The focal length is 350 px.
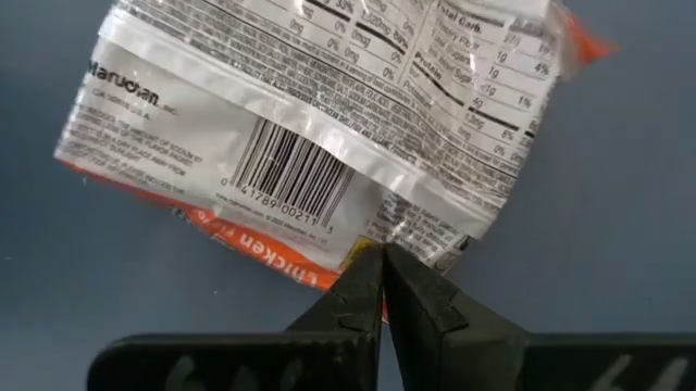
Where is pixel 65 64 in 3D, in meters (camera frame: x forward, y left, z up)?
(0.153, 0.125, 0.059)

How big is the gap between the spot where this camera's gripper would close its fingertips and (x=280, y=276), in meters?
0.039

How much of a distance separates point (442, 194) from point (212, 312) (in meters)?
0.089

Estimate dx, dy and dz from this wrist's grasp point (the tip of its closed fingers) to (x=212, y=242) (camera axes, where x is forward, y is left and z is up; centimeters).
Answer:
(2.0, 6.1, 0.3)

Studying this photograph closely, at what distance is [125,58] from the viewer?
8.2 centimetres

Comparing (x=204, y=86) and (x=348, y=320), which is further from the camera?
(x=204, y=86)

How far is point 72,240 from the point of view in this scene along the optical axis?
0.444 ft

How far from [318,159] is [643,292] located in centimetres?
11.3

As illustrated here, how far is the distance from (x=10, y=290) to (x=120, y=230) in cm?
4.7

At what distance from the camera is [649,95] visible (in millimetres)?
126

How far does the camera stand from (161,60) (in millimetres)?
83

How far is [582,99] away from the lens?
128 mm

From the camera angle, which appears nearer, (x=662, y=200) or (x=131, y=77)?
(x=131, y=77)

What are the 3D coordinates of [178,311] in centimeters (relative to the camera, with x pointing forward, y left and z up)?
(12.6, 6.2, -4.0)

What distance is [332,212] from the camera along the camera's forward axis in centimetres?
10.1

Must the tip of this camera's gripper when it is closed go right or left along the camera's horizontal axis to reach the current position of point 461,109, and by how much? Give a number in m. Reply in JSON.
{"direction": "right", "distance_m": 0.022}

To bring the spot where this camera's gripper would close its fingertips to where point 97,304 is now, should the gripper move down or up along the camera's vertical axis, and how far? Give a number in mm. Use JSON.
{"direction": "down", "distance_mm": 20}

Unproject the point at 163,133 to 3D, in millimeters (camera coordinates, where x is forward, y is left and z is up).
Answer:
(89, 48, 17)

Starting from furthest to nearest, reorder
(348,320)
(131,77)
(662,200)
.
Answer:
(662,200) → (131,77) → (348,320)

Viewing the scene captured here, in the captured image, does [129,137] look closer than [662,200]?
Yes

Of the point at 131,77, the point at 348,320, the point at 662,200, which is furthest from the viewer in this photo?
the point at 662,200

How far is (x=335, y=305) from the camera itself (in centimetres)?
6.8

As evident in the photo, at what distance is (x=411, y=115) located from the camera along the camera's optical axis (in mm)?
97

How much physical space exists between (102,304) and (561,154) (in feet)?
0.576

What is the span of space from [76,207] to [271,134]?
102 millimetres

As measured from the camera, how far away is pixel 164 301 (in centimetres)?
12.7

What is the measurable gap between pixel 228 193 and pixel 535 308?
0.103 m
